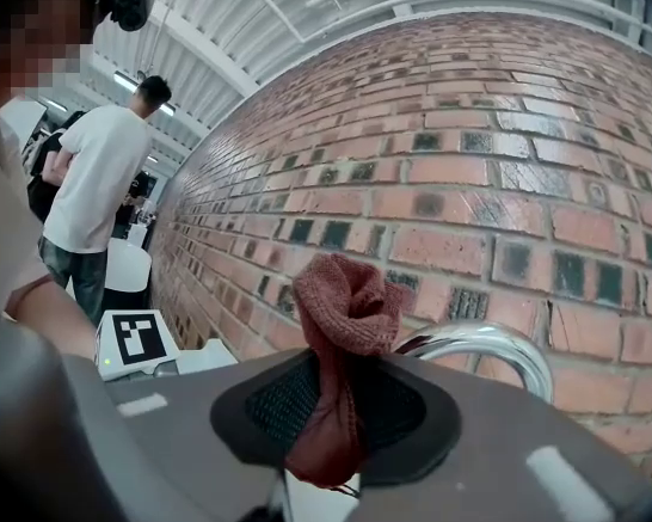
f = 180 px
State how much farther from the camera the spot at (254, 190) is than the spot at (424, 308).
Answer: 30.5 cm
From this vantage point, how far off is the rust-brown knitted cloth seen at (343, 305)?
Answer: 8.9 cm
How far does the spot at (379, 219) lie from the point of view of this shot?
Answer: 25.2 cm
Report the point-to-point distance between the rust-brown knitted cloth seen at (343, 305) and the spot at (424, 308).
Answer: 14.9 cm
